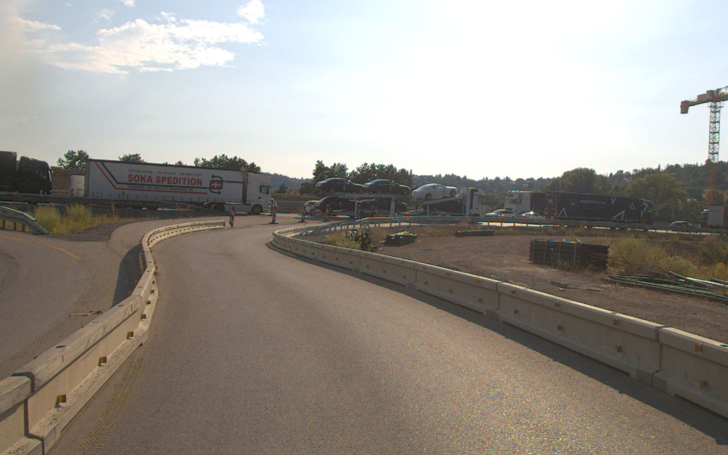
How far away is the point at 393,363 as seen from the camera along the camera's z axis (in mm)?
7321

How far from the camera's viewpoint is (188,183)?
219ft

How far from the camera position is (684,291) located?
20.5 metres

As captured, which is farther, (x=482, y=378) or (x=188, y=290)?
(x=188, y=290)

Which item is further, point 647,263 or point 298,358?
point 647,263

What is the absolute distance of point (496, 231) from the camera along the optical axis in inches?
2820

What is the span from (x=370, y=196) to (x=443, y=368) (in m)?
68.3

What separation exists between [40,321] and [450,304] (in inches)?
239

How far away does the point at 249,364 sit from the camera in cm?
727

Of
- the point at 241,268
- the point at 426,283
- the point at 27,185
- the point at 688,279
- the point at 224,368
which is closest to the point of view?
the point at 224,368

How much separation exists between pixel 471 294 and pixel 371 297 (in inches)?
76.9

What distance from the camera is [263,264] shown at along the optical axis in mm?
20094

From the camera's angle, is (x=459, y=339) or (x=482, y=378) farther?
(x=459, y=339)

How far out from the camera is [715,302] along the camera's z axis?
1867 centimetres

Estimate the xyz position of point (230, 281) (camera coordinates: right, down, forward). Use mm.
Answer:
(-2765, 1071, 15230)

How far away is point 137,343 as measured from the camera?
7.71m

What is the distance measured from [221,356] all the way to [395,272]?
822 centimetres

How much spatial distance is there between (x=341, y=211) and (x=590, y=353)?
6663 cm

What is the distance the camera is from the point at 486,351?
783 centimetres

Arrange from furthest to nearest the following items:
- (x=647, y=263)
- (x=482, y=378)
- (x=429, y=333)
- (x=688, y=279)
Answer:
(x=647, y=263) → (x=688, y=279) → (x=429, y=333) → (x=482, y=378)

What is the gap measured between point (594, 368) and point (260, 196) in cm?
6418

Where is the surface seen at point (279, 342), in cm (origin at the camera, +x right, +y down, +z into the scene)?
(-97, 126, 841)

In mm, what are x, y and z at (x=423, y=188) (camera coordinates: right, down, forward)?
(6443, -4078, 78784)
